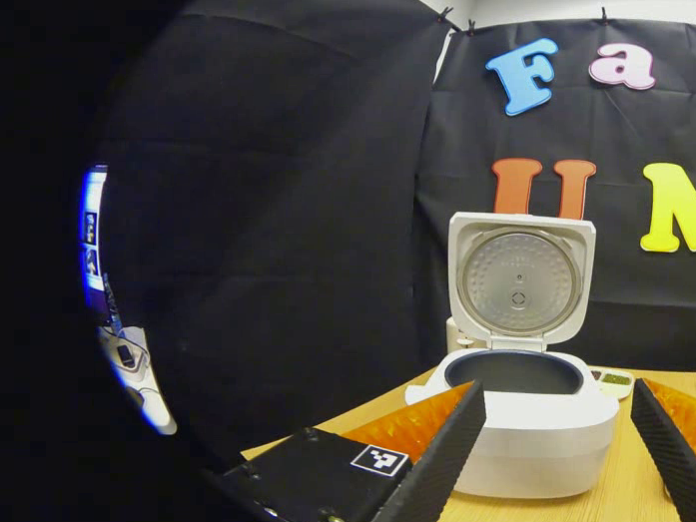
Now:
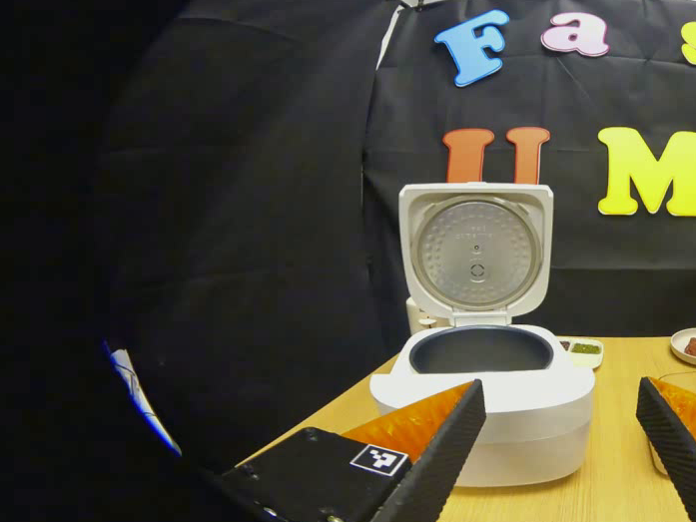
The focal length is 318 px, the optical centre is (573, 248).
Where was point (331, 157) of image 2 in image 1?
[383, 176]
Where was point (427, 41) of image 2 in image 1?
[479, 67]
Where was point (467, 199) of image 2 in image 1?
[513, 230]
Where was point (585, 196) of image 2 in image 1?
[628, 231]
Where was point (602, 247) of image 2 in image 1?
[642, 282]
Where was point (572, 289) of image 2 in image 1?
[610, 323]
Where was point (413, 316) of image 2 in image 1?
[452, 336]
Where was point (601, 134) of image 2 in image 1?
[646, 169]
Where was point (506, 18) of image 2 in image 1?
[555, 47]
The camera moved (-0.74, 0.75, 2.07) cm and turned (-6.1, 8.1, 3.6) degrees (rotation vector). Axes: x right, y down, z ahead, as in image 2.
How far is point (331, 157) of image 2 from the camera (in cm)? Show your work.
Same point in image 1: (383, 176)
Lens distortion: too large to triangulate
Depth ≈ 66.3 cm
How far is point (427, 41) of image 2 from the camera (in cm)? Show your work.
Same point in image 1: (479, 67)
Lens distortion: too large to triangulate
Depth ≈ 80.4 cm
